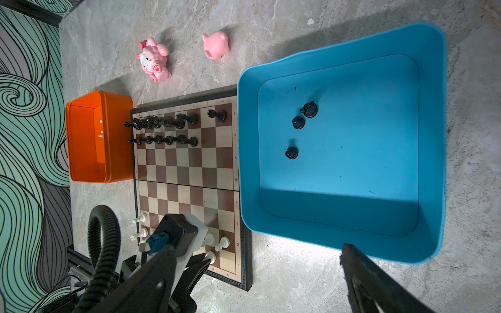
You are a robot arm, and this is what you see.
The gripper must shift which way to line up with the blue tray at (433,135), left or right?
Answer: right
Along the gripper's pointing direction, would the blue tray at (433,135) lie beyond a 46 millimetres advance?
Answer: yes
